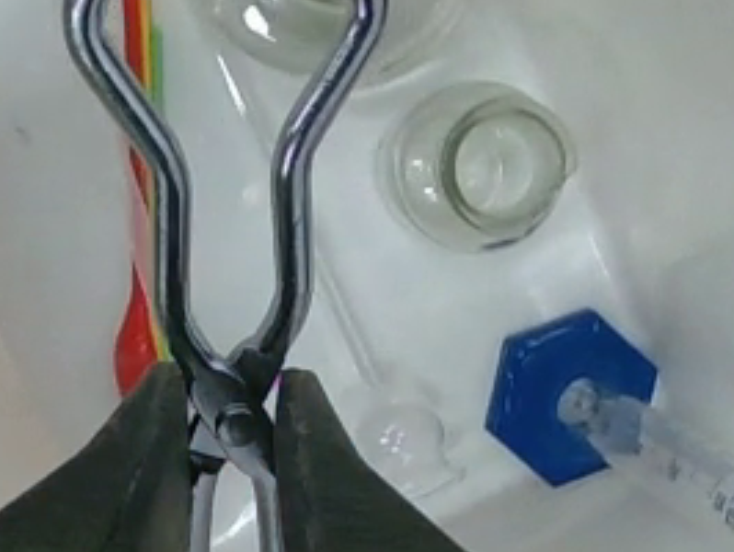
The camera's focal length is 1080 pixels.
distant one of point (569, 316), point (602, 62)	point (569, 316)
lens-to-point (122, 164) distance	13.0 in
more remote of point (459, 492) and point (718, 349)	point (459, 492)
point (67, 412) depth	13.2 in
point (288, 15) distance to camera	11.3 in
point (569, 316) / point (459, 492) distance	2.7 in
point (288, 15) ↔ point (718, 349) distance	6.0 in
